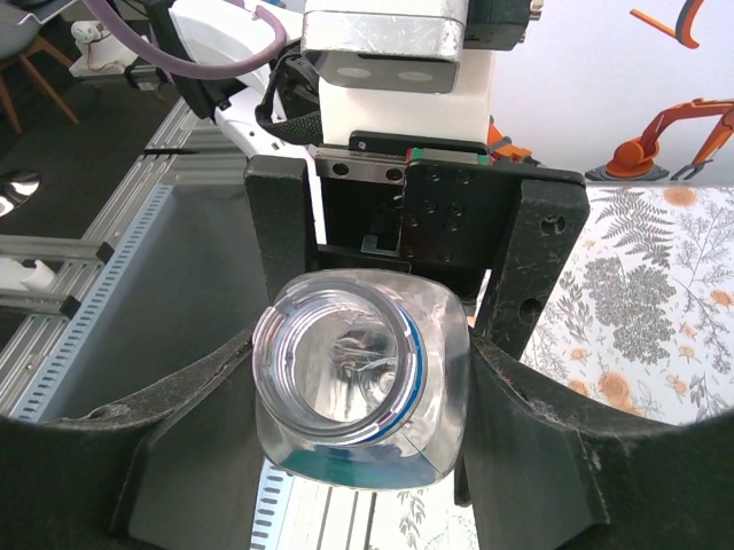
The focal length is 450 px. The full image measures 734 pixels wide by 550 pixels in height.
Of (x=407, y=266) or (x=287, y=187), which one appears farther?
(x=407, y=266)

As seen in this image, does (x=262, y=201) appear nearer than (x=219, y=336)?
Yes

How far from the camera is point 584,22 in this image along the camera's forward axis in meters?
0.56

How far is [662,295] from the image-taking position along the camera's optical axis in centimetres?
56.0

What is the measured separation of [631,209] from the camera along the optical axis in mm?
648

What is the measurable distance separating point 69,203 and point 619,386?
2.57 meters

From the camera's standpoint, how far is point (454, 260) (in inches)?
6.97

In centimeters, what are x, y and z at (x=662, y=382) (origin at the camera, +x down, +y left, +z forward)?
(12.1, -32.6, 49.7)

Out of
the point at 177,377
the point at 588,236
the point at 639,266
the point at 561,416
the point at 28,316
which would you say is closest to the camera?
the point at 561,416

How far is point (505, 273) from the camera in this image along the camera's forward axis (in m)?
0.16

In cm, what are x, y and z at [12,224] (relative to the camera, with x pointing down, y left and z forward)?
(-24.6, 178.7, 223.5)

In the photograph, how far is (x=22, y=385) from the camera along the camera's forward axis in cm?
63.6

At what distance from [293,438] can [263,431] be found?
0.01m

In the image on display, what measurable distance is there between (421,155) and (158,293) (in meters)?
0.65

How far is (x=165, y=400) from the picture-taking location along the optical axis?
0.08 metres

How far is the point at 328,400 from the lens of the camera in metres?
0.11

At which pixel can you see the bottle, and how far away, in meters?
(361, 384), 0.106 meters

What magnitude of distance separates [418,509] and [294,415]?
0.42 metres
